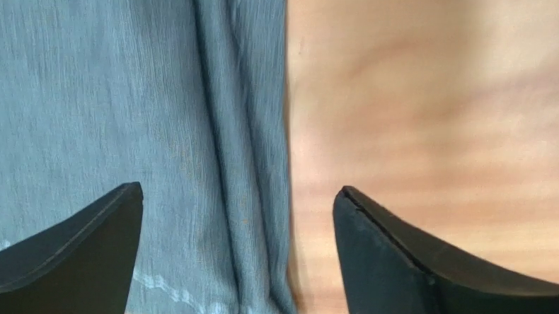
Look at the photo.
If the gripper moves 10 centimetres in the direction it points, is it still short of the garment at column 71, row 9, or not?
yes

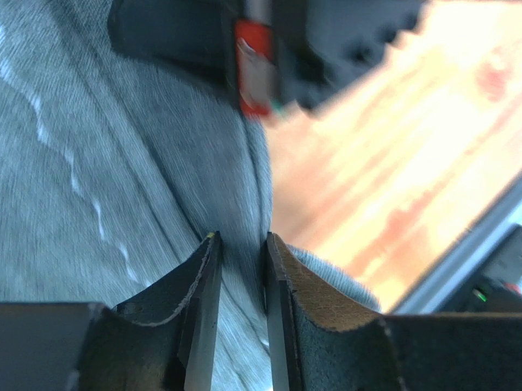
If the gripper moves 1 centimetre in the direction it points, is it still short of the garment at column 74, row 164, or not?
yes

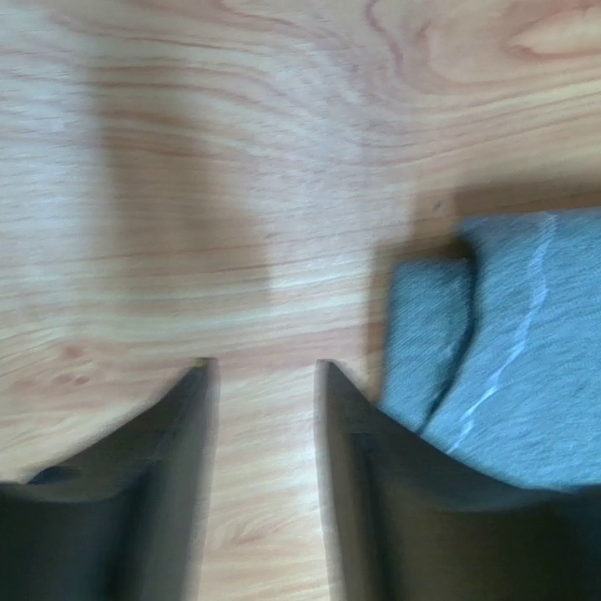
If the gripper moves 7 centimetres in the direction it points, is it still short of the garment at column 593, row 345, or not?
no

